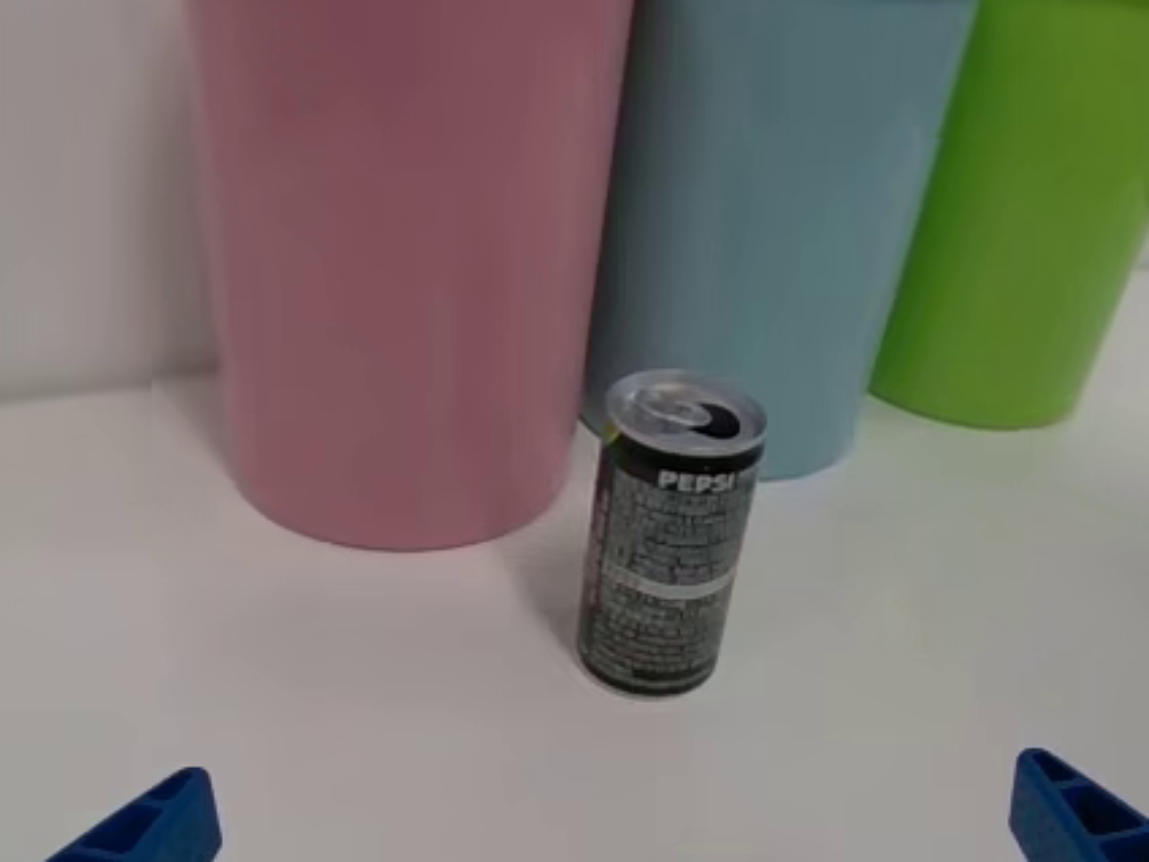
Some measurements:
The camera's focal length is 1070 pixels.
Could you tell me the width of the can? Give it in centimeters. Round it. 5cm.
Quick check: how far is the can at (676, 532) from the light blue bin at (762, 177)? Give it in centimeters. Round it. 17cm.
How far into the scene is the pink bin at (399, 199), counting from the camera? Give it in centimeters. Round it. 35cm.
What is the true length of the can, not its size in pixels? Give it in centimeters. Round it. 11cm.
